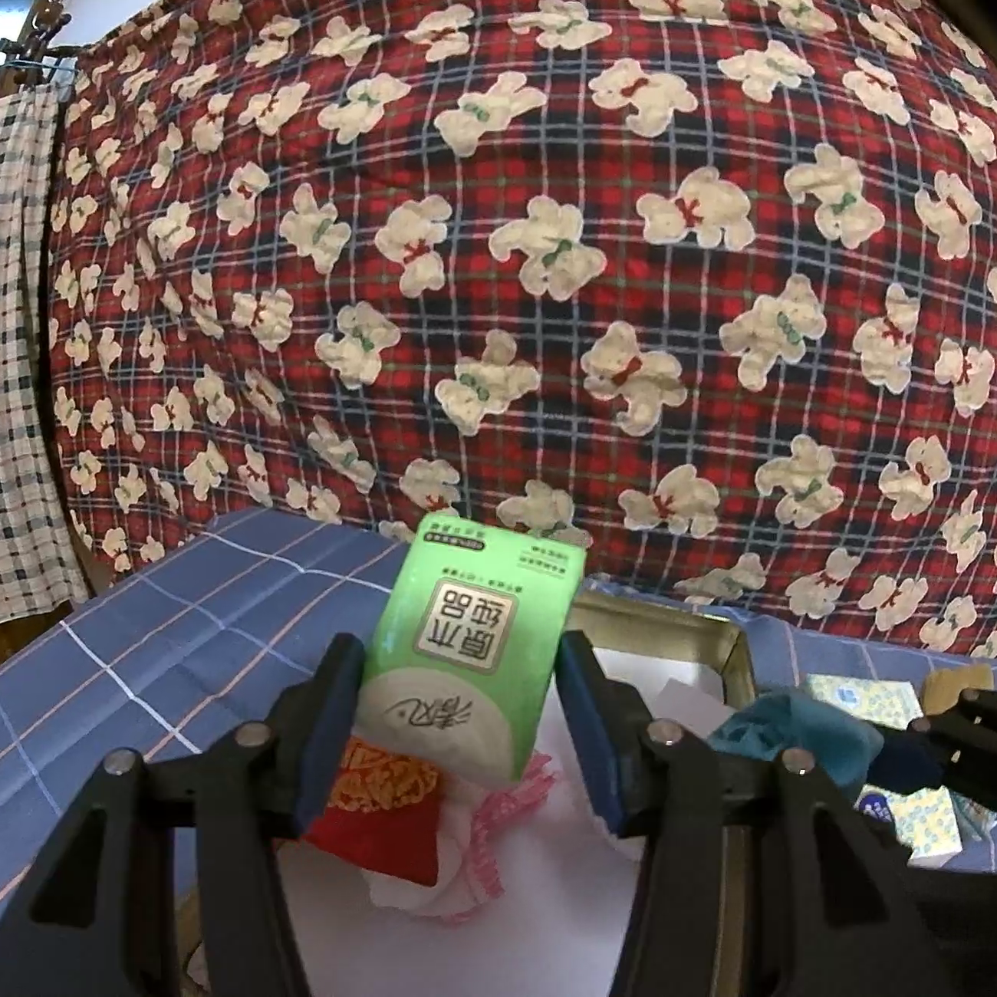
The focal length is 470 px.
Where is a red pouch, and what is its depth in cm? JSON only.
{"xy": [380, 818], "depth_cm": 13.1}
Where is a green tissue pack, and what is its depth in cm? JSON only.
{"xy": [462, 649], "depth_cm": 11.2}
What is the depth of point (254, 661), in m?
0.282
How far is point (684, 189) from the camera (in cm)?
21.2
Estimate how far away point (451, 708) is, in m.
0.105
